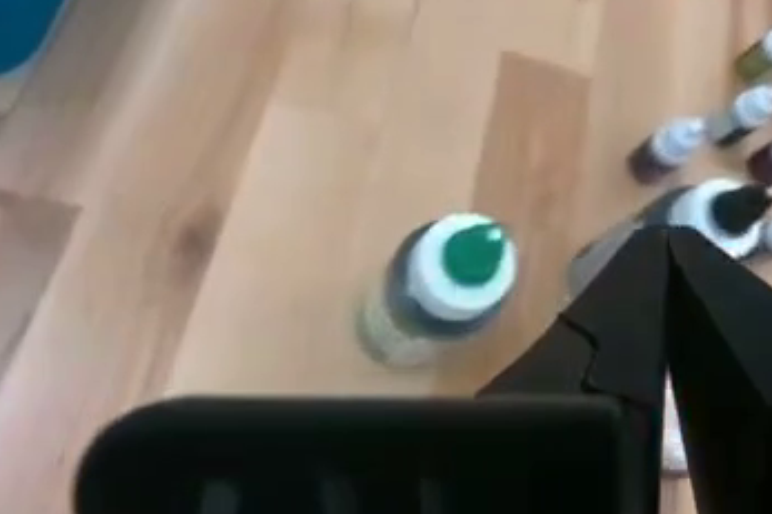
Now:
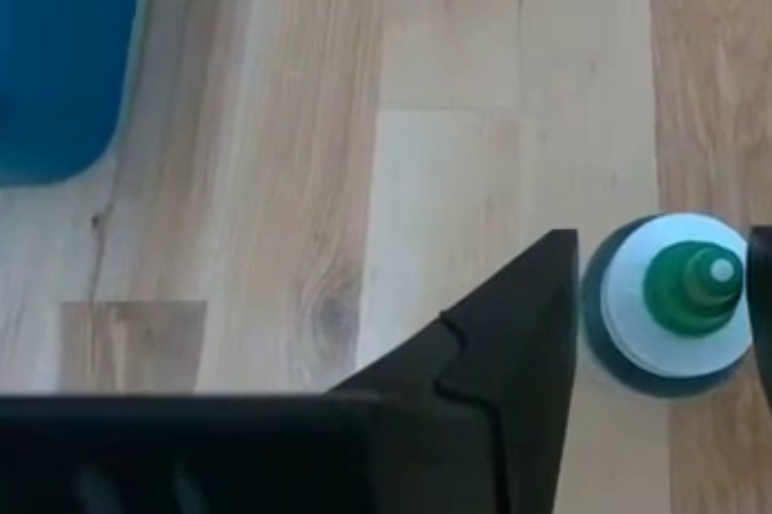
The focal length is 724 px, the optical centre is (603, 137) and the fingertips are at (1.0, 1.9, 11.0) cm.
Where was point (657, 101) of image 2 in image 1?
[483, 149]
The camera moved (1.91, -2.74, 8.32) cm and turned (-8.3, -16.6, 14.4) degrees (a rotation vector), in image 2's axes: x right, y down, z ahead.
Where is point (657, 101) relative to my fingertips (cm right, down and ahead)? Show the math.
In image 1: (483, 149)
Lens distortion: small
Corrected for the turn = (483, 149) rotated by (8.3, 16.6, -14.4) degrees = (686, 47)
Shift in y = 47 - 101 = -54 px
Pixels from centre = 47 - 137 = -90 px
Depth = (focal length * move down - pixels from centre * move ahead) / shift = (724 * (-2.74) - (-90) * 8.32) / (-54) = (-1983.76 - (-748.8)) / (-54) = -1234.96 / (-54) = 22.9 cm
Right of the camera = (x - centre x) * depth / focal length = (657 - 603) * 22.9 / 724 = 1.7 cm
Down from the camera = (y - centre y) * depth / focal length = (101 - 137) * 22.9 / 724 = -1.1 cm
From the fingertips = (right, down, depth) - fingertips = (1.7, -1.1, 22.9) - (1.0, 1.9, 11.0) = (0.7, -3.0, 11.9) cm
Between the fingers? no
